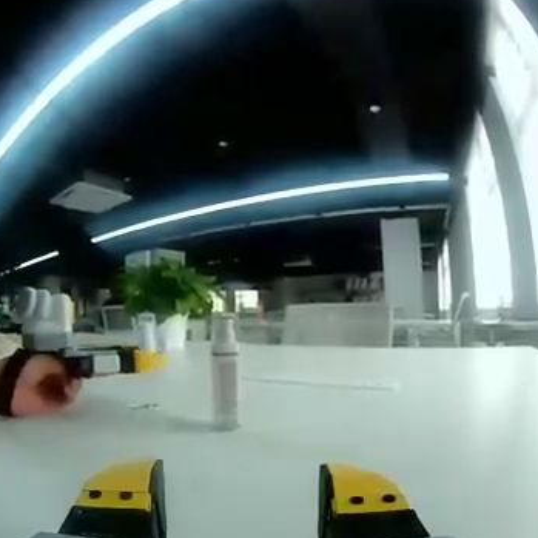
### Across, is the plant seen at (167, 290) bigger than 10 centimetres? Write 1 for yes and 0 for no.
1

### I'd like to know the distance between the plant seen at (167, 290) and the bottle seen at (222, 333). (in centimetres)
Approximately 73.6 centimetres.

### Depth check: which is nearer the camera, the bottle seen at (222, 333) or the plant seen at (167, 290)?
The bottle.

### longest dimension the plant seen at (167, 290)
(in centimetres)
Approximately 29.9 centimetres.

